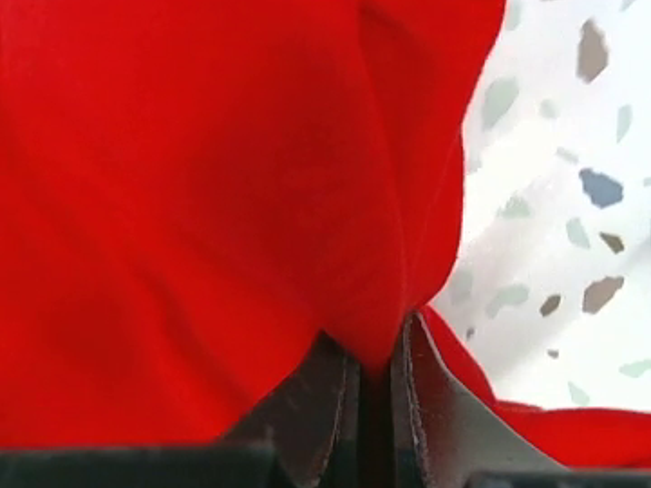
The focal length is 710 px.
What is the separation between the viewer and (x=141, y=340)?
0.231 m

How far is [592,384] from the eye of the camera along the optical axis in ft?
0.966

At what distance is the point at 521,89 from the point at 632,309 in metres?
0.105

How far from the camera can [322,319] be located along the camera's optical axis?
0.445ft

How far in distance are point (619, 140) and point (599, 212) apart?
3.0 cm

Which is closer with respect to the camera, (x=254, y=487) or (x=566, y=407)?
(x=254, y=487)

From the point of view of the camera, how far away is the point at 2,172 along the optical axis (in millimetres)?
232

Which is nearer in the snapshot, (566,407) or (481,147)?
(481,147)

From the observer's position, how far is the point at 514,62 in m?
0.264

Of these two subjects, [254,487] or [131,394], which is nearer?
[254,487]

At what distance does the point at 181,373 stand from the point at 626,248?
182 mm

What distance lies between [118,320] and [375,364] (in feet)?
0.435

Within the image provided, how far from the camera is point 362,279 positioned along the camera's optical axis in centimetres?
13.1

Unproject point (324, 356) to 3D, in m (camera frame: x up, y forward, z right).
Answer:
(-0.018, 0.115, 0.000)

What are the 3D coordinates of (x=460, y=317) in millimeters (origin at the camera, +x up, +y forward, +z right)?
(-29, 281, 54)

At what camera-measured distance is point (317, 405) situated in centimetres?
9.3

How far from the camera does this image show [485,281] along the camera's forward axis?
0.280 meters
